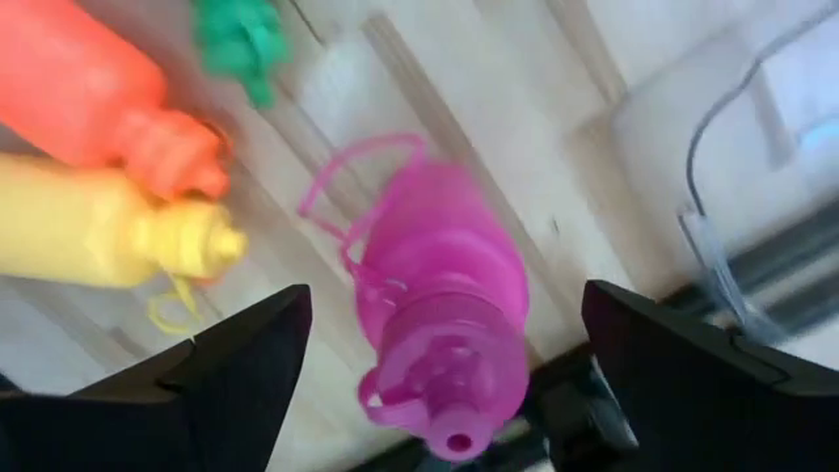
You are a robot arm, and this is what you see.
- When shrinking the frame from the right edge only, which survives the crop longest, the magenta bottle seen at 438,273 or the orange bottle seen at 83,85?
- The orange bottle.
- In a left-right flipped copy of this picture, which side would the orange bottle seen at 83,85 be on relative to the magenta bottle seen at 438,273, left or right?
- Right.
